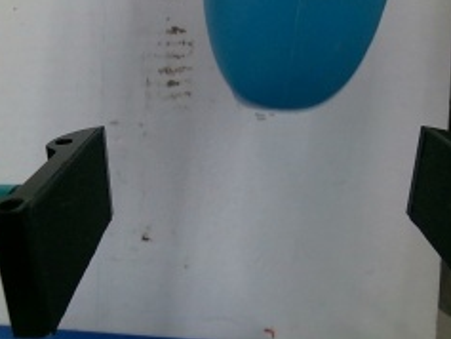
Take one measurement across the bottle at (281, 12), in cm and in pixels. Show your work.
Real size ≈ 4.8 cm
Endpoints: (204, 12), (381, 12)
Size in pixels = 381 - 204 = 177 px
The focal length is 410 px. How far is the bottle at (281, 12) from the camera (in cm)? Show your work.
Depth = focal length · real size / size in pixels = 410 · 4.8 / 177 = 11.1 cm
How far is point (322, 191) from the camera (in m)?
0.358
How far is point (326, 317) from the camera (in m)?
0.360
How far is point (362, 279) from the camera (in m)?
0.360
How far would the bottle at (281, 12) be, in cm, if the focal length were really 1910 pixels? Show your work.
Depth = focal length · real size / size in pixels = 1910 · 4.8 / 177 = 51.8 cm
